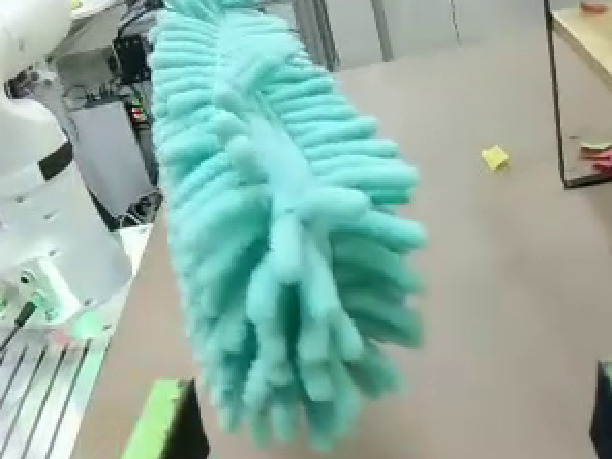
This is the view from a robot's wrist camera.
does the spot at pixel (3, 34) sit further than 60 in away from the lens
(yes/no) no
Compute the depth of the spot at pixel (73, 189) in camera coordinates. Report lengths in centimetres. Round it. 85 cm
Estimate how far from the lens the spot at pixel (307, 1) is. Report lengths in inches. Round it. 86 in
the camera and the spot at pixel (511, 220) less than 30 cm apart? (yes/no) no
